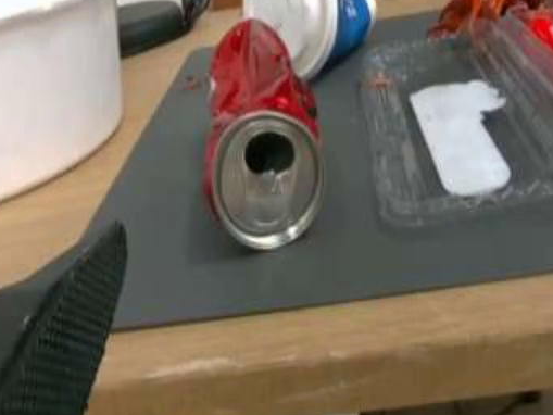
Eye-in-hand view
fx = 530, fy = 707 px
**Identify whichever of point column 105, row 392 and point column 134, row 36 lies farther from the camera.
A) point column 105, row 392 B) point column 134, row 36**
B

**Identify whichever of point column 392, row 171 and point column 476, row 319 lies farther from the camera.
A) point column 476, row 319 B) point column 392, row 171**
B

**Identify whichever of point column 299, row 149 and point column 550, row 115 lies farther from the camera.
A) point column 550, row 115 B) point column 299, row 149**
A

**Find the depth of point column 108, row 298.
A) 56 millimeters B) 112 millimeters**
B

